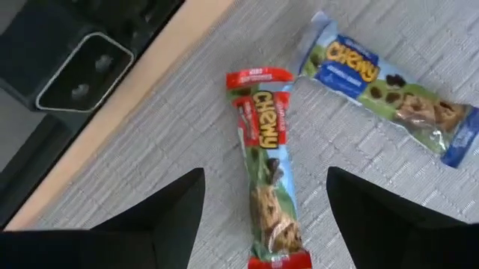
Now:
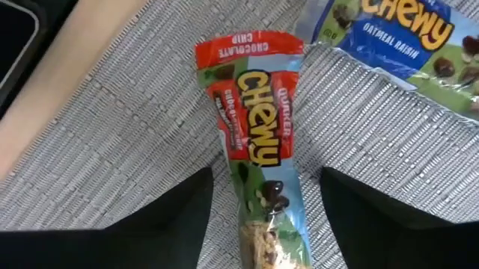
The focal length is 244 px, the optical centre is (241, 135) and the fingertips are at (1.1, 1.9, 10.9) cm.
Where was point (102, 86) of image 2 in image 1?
[161, 98]
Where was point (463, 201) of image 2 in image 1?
[402, 182]
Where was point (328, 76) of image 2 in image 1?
[308, 96]
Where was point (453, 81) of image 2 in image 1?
[383, 101]
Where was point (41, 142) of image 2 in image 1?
[116, 135]
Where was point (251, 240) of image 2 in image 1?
[259, 199]
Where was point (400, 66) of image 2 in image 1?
[351, 91]
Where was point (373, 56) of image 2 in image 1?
[335, 84]
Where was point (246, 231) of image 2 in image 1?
[255, 193]
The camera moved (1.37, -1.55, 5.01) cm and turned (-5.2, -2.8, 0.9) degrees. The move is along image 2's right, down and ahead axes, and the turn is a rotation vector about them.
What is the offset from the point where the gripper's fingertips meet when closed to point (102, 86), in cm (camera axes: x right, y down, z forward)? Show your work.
Same point in image 1: (161, 98)
Lens distortion: small
With the camera's turn undone = (161, 98) rotated by (5.2, 2.8, -0.9) degrees = (172, 77)
Disparity in x = 172 − 102 = 70 px
Pixels from centre = 172 − 241 = -69 px
Depth = (focal length × move right − pixels from centre × move ahead) ÷ disparity = (244 × 1.37 − (-69) × 5.01) ÷ 70 = (334.28 − (-345.69)) ÷ 70 = 679.97 ÷ 70 = 9.7 cm
Right of the camera = (x − centre x) × depth ÷ focal length = (102 − 241) × 9.7 ÷ 244 = -5.5 cm
Down from the camera = (y − centre y) × depth ÷ focal length = (86 − 135) × 9.7 ÷ 244 = -1.9 cm
Offset = (right, down, depth) − fingertips = (-5.5, -1.9, 9.7) − (1.1, 1.9, 10.9) = (-6.6, -3.8, -1.2) cm
Between the fingers? no
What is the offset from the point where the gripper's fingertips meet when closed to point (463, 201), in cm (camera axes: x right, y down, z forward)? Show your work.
Same point in image 1: (402, 182)
Lens distortion: small
With the camera's turn undone = (402, 182) rotated by (5.2, 2.8, -0.9) degrees = (418, 158)
Disparity in x = 418 − 463 = -45 px
Pixels from centre = 418 − 241 = 177 px
Depth = (focal length × move right − pixels from centre × move ahead) ÷ disparity = (244 × 1.37 − 177 × 5.01) ÷ (-45) = (334.28 − 886.77) ÷ (-45) = -552.49 ÷ (-45) = 12.3 cm
Right of the camera = (x − centre x) × depth ÷ focal length = (463 − 241) × 12.3 ÷ 244 = 11.2 cm
Down from the camera = (y − centre y) × depth ÷ focal length = (201 − 135) × 12.3 ÷ 244 = 3.3 cm
Offset = (right, down, depth) − fingertips = (11.2, 3.3, 12.3) − (1.1, 1.9, 10.9) = (10.1, 1.4, 1.4) cm
Between the fingers? no
